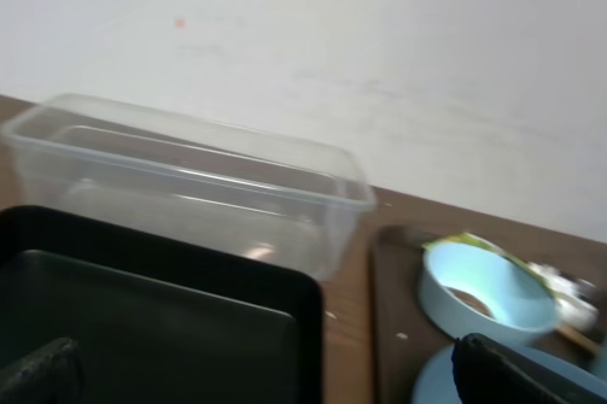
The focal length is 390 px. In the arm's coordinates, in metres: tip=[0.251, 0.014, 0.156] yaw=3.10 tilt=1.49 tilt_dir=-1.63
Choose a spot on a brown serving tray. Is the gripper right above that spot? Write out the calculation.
Brown serving tray: pixel (404, 350)
Where the gripper would land: below the picture
Offset right in the picture ≈ 0.157 m
Offset up in the picture ≈ 0.165 m
Picture right, in the arm's axes = (cos(yaw), sin(yaw)) = (cos(3.10), sin(3.10)) = (-0.999, 0.042)
Picture up, in the arm's axes = (-sin(yaw), cos(yaw)) = (-0.042, -0.999)
Move = offset right · picture right + offset up · picture up = 0.157 · (-0.999, 0.042) + 0.165 · (-0.042, -0.999) = (-0.164, -0.158) m
Target = tip + move = (0.251, 0.014) + (-0.164, -0.158) = (0.087, -0.144) m
Distance to move = √((-0.164)² + (-0.158)²) = 0.228 m
Lined up (within 0.02 m)? 0.228 ≥ 0.02, so no
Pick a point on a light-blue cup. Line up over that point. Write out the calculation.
Light-blue cup: pixel (466, 269)
Where the gripper would land: below the picture
Offset right in the picture ≈ 0.245 m
Offset up in the picture ≈ 0.263 m
Picture right, in the arm's axes = (cos(yaw), sin(yaw)) = (cos(3.10), sin(3.10)) = (-0.999, 0.042)
Picture up, in the arm's axes = (-sin(yaw), cos(yaw)) = (-0.042, -0.999)
Move = offset right · picture right + offset up · picture up = 0.245 · (-0.999, 0.042) + 0.263 · (-0.042, -0.999) = (-0.256, -0.252) m
Target = tip + move = (0.251, 0.014) + (-0.256, -0.252) = (-0.005, -0.238) m
Distance to move = √((-0.256)² + (-0.252)²) = 0.359 m
Lined up before moving (within 0.02 m)? 0.359 ≥ 0.02, so no
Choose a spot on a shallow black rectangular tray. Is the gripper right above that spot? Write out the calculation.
Shallow black rectangular tray: pixel (192, 320)
Where the gripper would land: below the picture
Offset right in the picture ≈ -0.024 m
Offset up in the picture ≈ 0.164 m
Picture right, in the arm's axes = (cos(yaw), sin(yaw)) = (cos(3.10), sin(3.10)) = (-0.999, 0.042)
Picture up, in the arm's axes = (-sin(yaw), cos(yaw)) = (-0.042, -0.999)
Move = offset right · picture right + offset up · picture up = -0.024 · (-0.999, 0.042) + 0.164 · (-0.042, -0.999) = (0.017, -0.165) m
Target = tip + move = (0.251, 0.014) + (0.017, -0.165) = (0.268, -0.151) m
Distance to move = √(0.017² + (-0.165)²) = 0.166 m
Lined up (within 0.02 m)? 0.166 ≥ 0.02, so no
